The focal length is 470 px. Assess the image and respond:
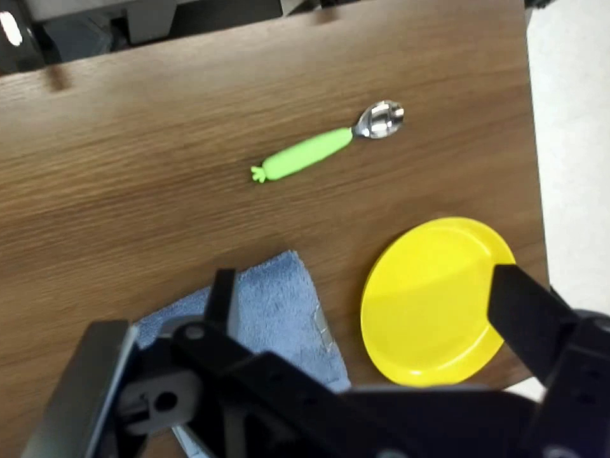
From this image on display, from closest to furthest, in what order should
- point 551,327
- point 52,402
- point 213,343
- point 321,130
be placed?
point 52,402 → point 213,343 → point 551,327 → point 321,130

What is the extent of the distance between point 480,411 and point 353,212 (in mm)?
357

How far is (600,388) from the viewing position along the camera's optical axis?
9.1 cm

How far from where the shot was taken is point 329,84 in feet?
1.362

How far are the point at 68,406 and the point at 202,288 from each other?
329 mm

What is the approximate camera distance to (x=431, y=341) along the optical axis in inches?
19.54

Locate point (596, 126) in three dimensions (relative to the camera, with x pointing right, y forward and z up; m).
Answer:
(0.834, 1.375, 0.293)

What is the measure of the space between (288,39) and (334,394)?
36.6 cm

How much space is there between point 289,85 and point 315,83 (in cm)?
2.4

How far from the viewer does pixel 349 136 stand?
1.375 feet

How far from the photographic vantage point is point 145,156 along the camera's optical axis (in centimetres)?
37.7

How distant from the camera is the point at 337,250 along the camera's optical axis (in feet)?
1.468

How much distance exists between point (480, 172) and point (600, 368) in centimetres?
41.2

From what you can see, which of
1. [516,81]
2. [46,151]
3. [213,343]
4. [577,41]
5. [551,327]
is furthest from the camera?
[577,41]

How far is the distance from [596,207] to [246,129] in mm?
1383

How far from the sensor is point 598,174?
1.409m

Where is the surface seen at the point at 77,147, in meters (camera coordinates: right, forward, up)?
(-0.178, 0.359, 0.064)

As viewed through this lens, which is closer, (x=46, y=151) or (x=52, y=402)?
(x=52, y=402)

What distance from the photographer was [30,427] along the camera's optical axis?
1.274 feet

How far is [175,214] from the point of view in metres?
0.393

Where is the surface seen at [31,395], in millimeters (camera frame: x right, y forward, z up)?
(-231, 384, -141)

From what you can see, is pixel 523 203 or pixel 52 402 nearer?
pixel 52 402

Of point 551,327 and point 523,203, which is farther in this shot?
point 523,203
